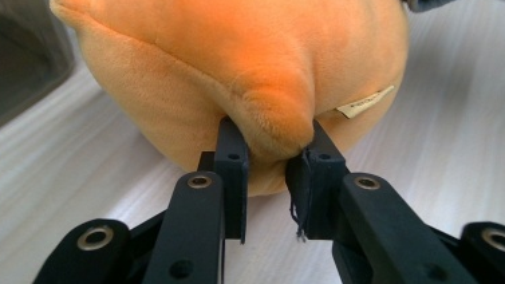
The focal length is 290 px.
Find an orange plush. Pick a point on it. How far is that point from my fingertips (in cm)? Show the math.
Where the fingertips would meet: pixel (267, 142), depth ≈ 11.4 cm
Orange plush: pixel (264, 43), depth ≈ 9.1 cm
Forward = object depth - fingertip depth = 9.1 - 11.4 = -2.3 cm
Right of the fingertips ≈ -0.3 cm
Down from the fingertips ≈ -3.2 cm
Distance = sqrt(forward^2 + right^2 + down^2) = sqrt((-2.3)^2 + (-0.3)^2 + (-3.2)^2) = 4.0 cm
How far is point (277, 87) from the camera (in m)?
0.080
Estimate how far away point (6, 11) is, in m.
0.229
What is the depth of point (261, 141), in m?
0.084
